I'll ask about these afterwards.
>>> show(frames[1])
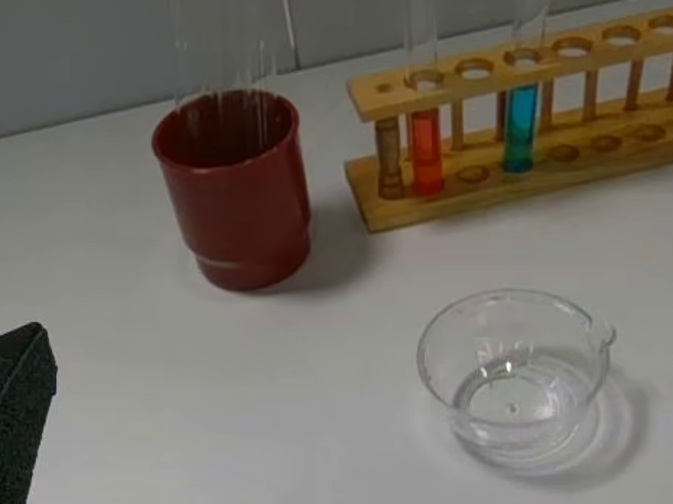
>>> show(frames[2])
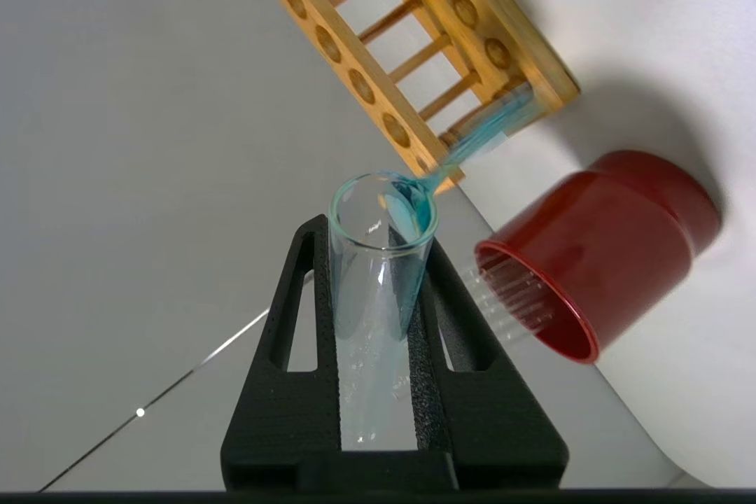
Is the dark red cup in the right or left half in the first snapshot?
Left
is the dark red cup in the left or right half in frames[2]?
Right
